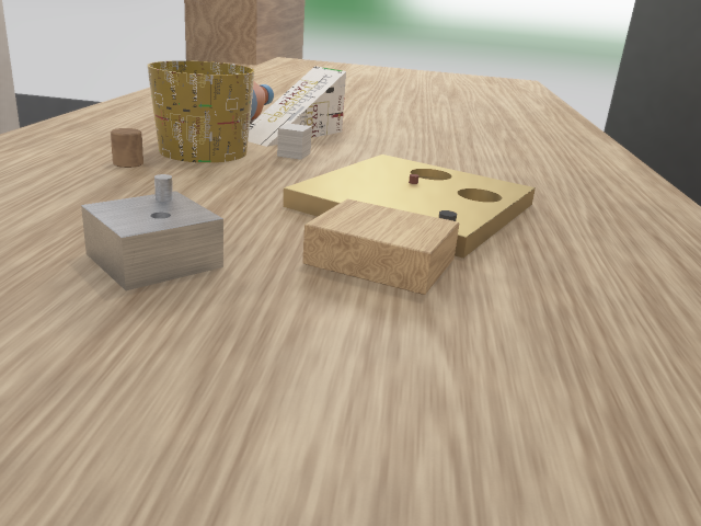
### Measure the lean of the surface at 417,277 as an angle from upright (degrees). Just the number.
0

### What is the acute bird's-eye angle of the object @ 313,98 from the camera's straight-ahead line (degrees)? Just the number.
35

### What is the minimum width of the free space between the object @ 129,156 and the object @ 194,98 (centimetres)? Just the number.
2.9

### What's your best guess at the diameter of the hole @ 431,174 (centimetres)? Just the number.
4.3

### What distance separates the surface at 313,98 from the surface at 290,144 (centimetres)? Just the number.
13.0

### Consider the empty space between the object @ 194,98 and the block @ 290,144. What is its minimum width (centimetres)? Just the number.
3.2

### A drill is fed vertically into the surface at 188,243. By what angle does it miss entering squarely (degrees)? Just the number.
90

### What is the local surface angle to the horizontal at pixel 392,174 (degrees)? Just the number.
0

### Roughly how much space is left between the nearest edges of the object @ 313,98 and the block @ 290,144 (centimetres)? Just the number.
2.7

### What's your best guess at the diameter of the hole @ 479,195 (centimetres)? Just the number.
4.2

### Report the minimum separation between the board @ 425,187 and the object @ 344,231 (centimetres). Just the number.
0.8

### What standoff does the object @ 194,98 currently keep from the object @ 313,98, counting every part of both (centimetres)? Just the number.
2.9

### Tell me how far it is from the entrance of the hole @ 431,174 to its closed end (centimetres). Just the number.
0.9

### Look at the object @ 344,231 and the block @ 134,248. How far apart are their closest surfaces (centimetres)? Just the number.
5.6

